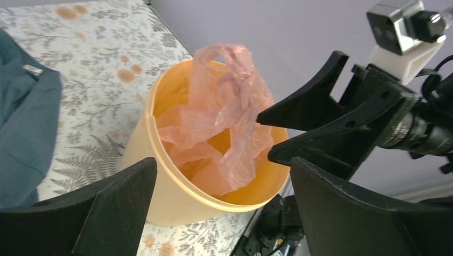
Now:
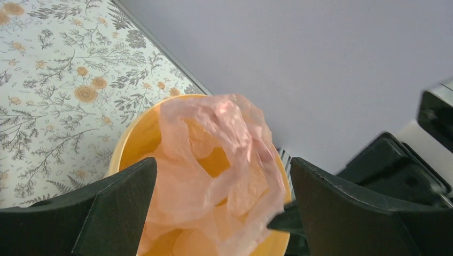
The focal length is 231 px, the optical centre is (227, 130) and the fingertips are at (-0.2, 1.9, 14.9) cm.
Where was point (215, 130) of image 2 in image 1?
[231, 62]
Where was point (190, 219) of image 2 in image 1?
[204, 137]
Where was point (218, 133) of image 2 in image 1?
[232, 64]
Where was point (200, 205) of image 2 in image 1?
[212, 124]
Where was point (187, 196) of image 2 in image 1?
[203, 120]
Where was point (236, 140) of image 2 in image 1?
[245, 69]
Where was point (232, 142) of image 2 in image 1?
[241, 69]
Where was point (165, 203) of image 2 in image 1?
[185, 128]
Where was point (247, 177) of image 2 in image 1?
[247, 97]
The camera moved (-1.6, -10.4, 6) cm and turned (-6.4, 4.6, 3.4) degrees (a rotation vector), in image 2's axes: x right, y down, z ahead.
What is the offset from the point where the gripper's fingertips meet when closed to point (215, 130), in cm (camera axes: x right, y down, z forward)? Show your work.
In image 1: (231, 62)
Lens distortion: small
Corrected for the turn = (231, 62) rotated by (6.4, -4.6, -3.4) degrees = (207, 33)
Shift in y = 33 - 130 = -97 px
Pixels from centre = 33 - 130 = -97 px
Depth = (focal length * move down - pixels from centre * move ahead) / shift = (231 * (-10.4) - (-97) * 6) / (-97) = (-2402.4 - (-582)) / (-97) = -1820.4 / (-97) = 18.8 cm
Right of the camera = (x - centre x) * depth / focal length = (215 - 227) * 18.8 / 231 = -1.0 cm
Down from the camera = (y - centre y) * depth / focal length = (130 - 130) * 18.8 / 231 = 0.0 cm
From the fingertips = (right, down, depth) - fingertips = (-1.0, 0.0, 18.8) - (-0.2, 1.9, 14.9) = (-0.8, -1.9, 3.9) cm
Between the fingers? no
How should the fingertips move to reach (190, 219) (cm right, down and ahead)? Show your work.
In image 1: (204, 137)
Lens distortion: small
Corrected for the turn = (204, 137) rotated by (6.4, -4.6, -3.4) degrees = (185, 113)
Shift in y = 113 - 219 = -106 px
Pixels from centre = 113 - 130 = -17 px
Depth = (focal length * move down - pixels from centre * move ahead) / shift = (231 * (-10.4) - (-17) * 6) / (-106) = (-2402.4 - (-102)) / (-106) = -2300.4 / (-106) = 21.7 cm
Right of the camera = (x - centre x) * depth / focal length = (190 - 227) * 21.7 / 231 = -3.5 cm
Down from the camera = (y - centre y) * depth / focal length = (219 - 130) * 21.7 / 231 = 8.4 cm
From the fingertips = (right, down, depth) - fingertips = (-3.5, 8.4, 21.7) - (-0.2, 1.9, 14.9) = (-3.3, 6.5, 6.8) cm
Between the fingers? no
